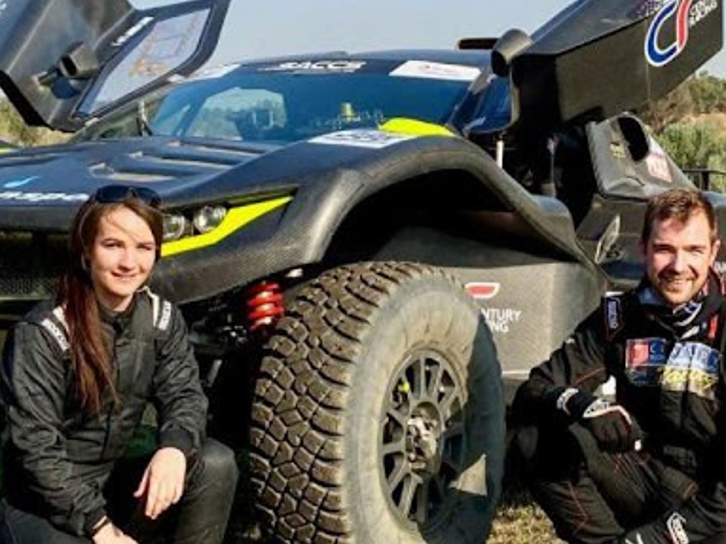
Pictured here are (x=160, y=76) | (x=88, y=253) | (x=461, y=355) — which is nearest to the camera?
(x=88, y=253)

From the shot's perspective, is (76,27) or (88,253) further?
(76,27)

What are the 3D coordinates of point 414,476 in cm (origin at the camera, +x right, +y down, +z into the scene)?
(15, 62, 436)

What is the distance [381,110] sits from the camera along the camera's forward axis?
5518 mm

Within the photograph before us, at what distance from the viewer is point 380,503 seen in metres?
4.08

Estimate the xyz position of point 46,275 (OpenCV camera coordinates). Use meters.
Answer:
(-0.91, 0.01, 4.12)

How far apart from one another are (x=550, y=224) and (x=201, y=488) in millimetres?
1576

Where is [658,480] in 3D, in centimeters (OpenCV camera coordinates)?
(84, 60, 417)

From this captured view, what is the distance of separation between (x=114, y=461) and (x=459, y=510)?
1105 millimetres

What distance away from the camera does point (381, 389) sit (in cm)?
407

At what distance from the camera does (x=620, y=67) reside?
204 inches

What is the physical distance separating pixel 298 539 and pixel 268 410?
364 millimetres

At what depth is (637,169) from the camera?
6.48 meters

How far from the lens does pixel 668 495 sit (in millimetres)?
4136

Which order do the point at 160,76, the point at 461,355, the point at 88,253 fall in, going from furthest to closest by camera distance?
the point at 160,76, the point at 461,355, the point at 88,253

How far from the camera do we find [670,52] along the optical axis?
5.40 metres

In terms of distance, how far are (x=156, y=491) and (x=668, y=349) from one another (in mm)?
1529

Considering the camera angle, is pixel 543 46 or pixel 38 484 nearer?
pixel 38 484

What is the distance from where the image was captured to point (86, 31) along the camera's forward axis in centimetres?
612

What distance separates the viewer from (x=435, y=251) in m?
5.04

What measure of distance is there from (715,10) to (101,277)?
2.95 m

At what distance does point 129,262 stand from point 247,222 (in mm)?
349
